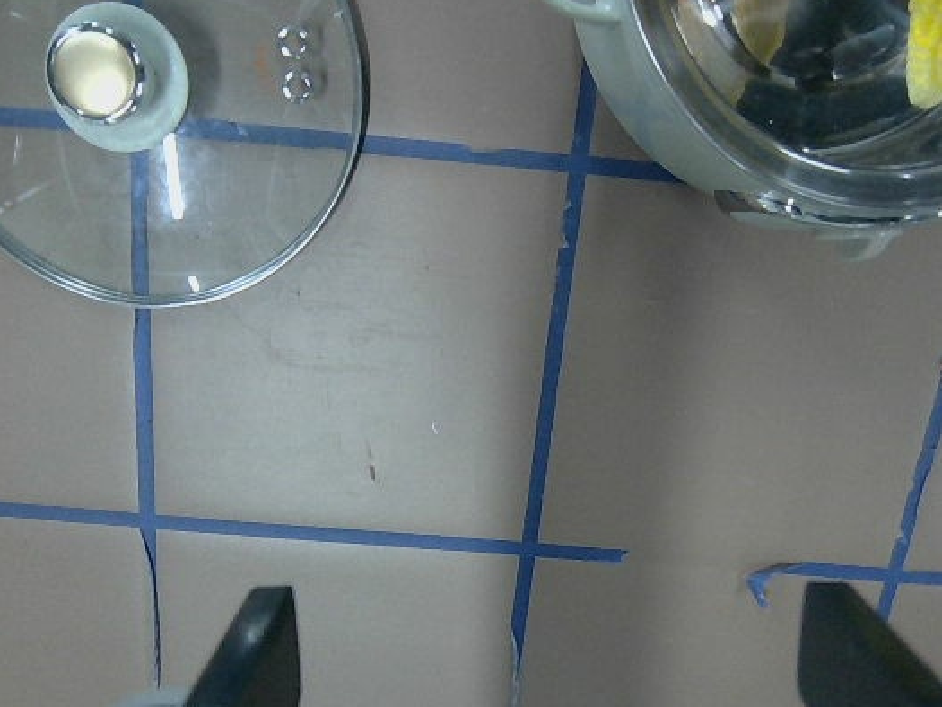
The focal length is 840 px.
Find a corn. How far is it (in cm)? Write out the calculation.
Pixel: (761, 18)
Edges: (732, 17), (784, 19)
Apparent span = sqrt((784 - 732)^2 + (19 - 17)^2) = 52 px
True span ≈ 2.5 cm
Depth = focal length * true span / apparent span = 840 * 2.5 / 52 = 40.4 cm
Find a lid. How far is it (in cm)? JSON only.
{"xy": [146, 135], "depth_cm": 41.9}
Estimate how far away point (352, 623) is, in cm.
55.1
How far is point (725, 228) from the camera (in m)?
0.477
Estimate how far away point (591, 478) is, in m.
0.523
